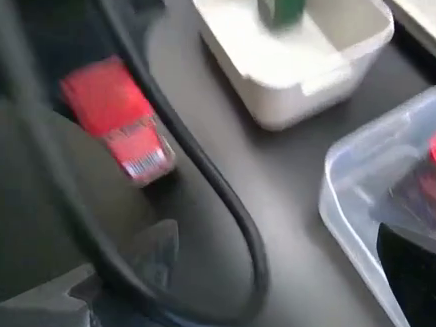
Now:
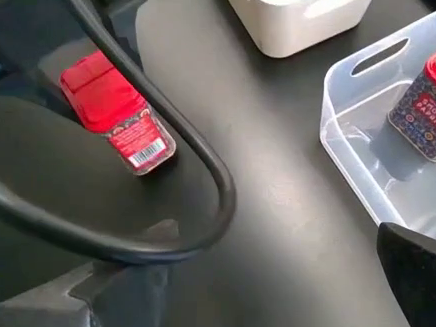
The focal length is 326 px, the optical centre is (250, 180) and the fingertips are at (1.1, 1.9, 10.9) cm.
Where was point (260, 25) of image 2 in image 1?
[258, 102]
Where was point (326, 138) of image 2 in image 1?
[326, 214]
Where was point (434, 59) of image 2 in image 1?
out of view
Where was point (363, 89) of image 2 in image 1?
[364, 164]
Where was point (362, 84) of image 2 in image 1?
[363, 161]
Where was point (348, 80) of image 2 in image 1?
[349, 161]
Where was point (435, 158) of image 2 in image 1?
out of view
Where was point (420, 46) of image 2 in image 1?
[422, 126]
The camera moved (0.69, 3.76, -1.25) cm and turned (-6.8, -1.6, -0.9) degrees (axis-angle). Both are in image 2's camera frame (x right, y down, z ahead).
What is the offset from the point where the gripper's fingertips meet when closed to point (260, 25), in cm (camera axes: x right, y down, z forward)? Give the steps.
Same point in image 1: (258, 102)
Lens distortion: small
Corrected for the turn = (258, 102) rotated by (6.8, 1.6, 0.9) degrees = (269, 60)
Shift in y = 60 - 25 = 35 px
Pixels from centre = 60 - 180 = -120 px
Depth = (focal length * move down - pixels from centre * move ahead) / shift = (326 * 3.76 - (-120) * (-1.25)) / 35 = (1225.76 - 150) / 35 = 1075.76 / 35 = 30.7 cm
Right of the camera = (x - centre x) * depth / focal length = (260 - 250) * 30.7 / 326 = 0.9 cm
Down from the camera = (y - centre y) * depth / focal length = (25 - 180) * 30.7 / 326 = -14.6 cm
From the fingertips = (right, down, depth) - fingertips = (0.9, -14.6, 30.7) - (1.1, 1.9, 10.9) = (-0.2, -16.5, 19.8) cm
If I closed now, would that point be between the fingertips? no
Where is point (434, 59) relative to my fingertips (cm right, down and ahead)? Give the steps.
Same point in image 1: out of view, so can't triangulate
Depth: about 24.2 cm
Right of the camera: about 13.8 cm
Down from the camera: about -9.1 cm
From the fingertips = (right, down, depth) - fingertips = (13.8, -9.1, 24.2) - (1.1, 1.9, 10.9) = (12.7, -11.0, 13.3) cm
If I closed now, would that point be between the fingertips? no
